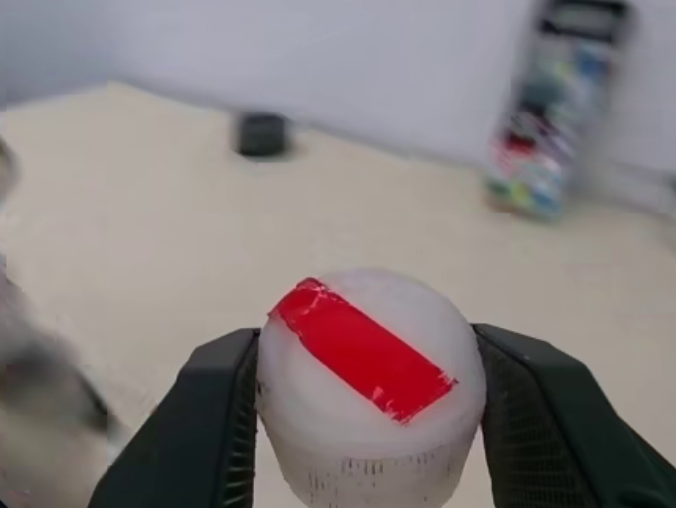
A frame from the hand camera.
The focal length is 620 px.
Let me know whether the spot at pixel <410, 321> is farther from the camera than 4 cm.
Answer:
yes
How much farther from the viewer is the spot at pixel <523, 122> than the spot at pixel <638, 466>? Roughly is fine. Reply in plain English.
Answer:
I'd say 56 cm.
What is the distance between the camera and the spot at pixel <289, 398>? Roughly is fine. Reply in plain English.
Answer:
It's roughly 9 cm from the lens.
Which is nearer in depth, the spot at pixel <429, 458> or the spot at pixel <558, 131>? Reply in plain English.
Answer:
I'd say the spot at pixel <429, 458>.
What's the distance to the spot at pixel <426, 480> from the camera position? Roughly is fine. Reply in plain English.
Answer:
Somewhere near 9 cm.
